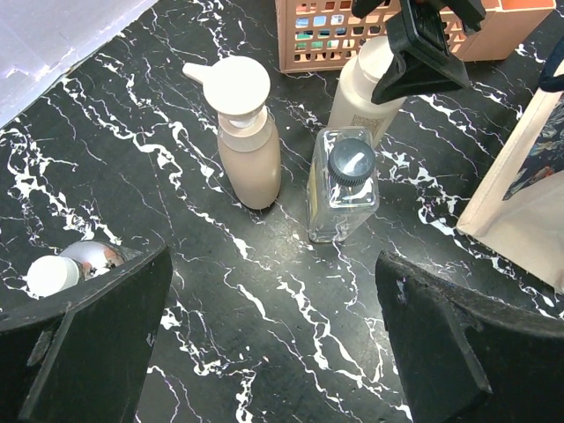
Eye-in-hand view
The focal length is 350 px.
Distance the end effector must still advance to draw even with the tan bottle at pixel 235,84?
Approx. 14.8 cm.

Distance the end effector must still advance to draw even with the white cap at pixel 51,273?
Approx. 4.8 cm.

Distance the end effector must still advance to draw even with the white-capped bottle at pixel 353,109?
Approx. 21.7 cm.

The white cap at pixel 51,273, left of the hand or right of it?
Pretty sure it's left.

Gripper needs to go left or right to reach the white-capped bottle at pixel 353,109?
Right, as far as I can tell.

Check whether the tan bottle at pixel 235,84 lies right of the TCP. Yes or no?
no

